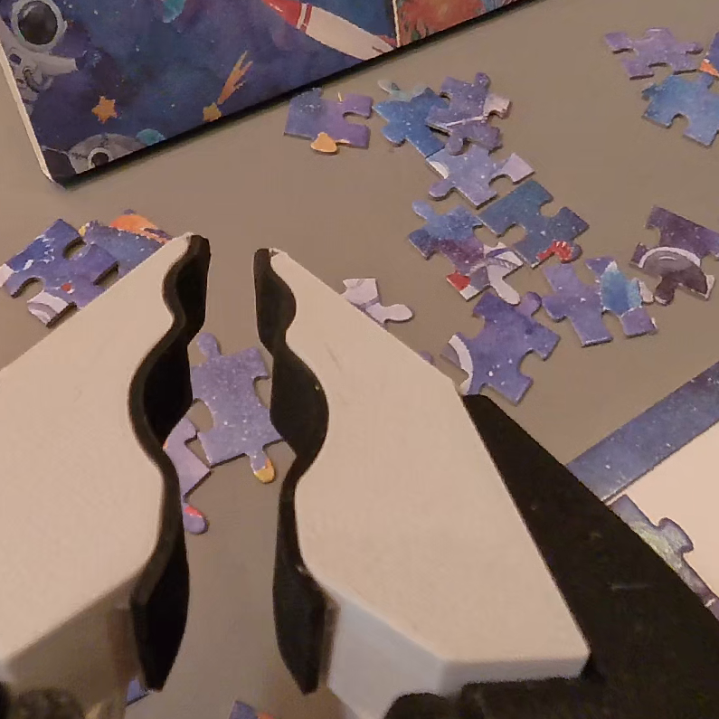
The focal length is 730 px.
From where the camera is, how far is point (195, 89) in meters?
0.25

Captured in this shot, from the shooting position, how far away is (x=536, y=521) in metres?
0.08

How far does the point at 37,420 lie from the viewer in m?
0.09

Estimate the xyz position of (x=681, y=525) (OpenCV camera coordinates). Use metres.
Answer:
(0.087, 0.046, 0.227)

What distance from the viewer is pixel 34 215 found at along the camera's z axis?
231 mm

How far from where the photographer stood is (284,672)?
0.18 m

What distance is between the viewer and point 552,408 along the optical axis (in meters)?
0.24

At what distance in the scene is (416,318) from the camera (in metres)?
0.24

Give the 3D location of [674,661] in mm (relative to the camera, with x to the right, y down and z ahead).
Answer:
(27, 26, 71)

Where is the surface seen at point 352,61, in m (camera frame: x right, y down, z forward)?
(-0.006, -0.118, 0.286)

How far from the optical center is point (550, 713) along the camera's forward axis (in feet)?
0.21

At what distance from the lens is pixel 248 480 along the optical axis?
0.673 ft
